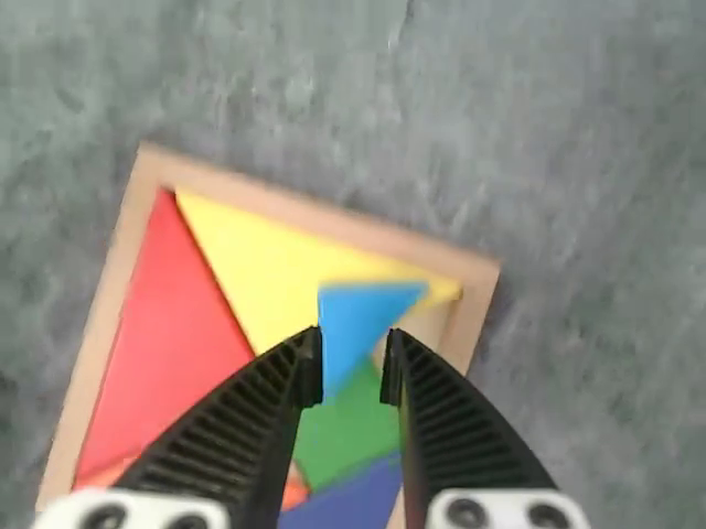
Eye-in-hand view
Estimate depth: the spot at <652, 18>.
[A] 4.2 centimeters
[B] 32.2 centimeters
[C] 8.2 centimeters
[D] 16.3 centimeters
[D] 16.3 centimeters
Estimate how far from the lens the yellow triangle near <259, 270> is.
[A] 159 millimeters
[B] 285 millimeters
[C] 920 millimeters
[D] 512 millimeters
[A] 159 millimeters
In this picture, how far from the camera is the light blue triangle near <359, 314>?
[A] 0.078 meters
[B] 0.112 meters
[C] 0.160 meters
[C] 0.160 meters
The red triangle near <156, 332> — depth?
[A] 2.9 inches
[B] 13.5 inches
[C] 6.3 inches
[C] 6.3 inches
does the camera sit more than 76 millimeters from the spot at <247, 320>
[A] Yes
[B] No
[A] Yes
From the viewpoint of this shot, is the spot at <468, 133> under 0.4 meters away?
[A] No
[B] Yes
[B] Yes
